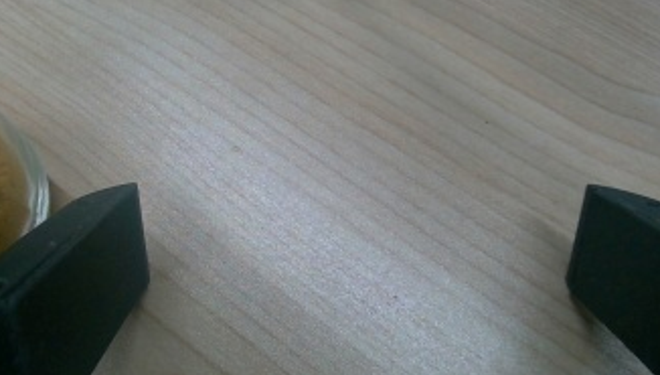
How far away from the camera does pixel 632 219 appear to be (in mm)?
71

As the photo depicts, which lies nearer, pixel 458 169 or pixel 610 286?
pixel 610 286

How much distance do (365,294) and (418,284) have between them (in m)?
0.012

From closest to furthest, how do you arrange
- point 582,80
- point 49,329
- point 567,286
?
point 49,329 < point 567,286 < point 582,80

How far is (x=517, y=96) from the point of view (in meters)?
0.121

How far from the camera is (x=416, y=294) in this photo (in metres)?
0.098

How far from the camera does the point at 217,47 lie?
0.417 ft

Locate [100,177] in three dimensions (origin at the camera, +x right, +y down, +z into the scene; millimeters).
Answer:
(-58, -3, 109)

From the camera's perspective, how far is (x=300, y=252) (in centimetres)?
10.1

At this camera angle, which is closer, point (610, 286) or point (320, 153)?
point (610, 286)

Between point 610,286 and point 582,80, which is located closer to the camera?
point 610,286

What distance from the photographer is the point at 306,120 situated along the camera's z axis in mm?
117

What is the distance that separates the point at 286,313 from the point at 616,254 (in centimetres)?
6.3

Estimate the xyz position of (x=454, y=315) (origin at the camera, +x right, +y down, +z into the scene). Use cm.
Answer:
(2.7, 2.7, 9.6)

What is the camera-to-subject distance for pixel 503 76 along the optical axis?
0.124 m

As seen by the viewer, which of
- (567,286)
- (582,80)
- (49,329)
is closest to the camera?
(49,329)

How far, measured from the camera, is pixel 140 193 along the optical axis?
0.349 feet

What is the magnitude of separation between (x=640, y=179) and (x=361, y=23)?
0.086 metres

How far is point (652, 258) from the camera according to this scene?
0.069 m

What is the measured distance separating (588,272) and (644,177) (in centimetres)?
4.7

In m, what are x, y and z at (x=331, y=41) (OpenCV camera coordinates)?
(0.000, -0.043, 0.129)

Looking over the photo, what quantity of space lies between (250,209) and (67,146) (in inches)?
2.05
